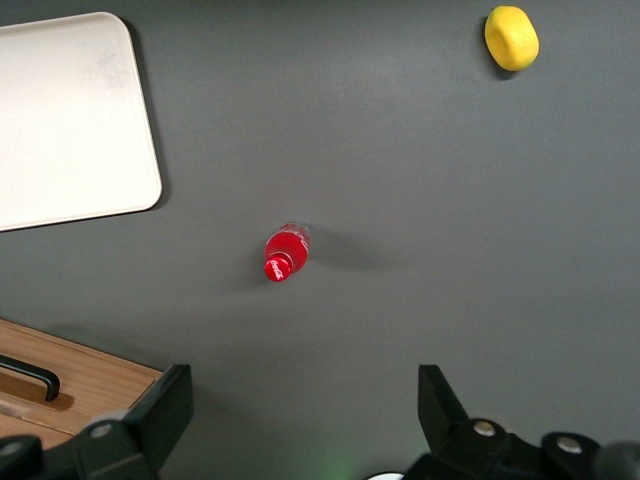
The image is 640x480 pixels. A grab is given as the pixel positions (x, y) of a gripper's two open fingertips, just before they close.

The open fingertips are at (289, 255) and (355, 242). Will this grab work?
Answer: No

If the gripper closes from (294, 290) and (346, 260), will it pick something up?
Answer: No

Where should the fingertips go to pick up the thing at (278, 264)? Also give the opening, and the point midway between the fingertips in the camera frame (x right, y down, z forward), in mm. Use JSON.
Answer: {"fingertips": [[251, 264], [311, 253]], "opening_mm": 68, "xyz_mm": [-48, 21, 430]}

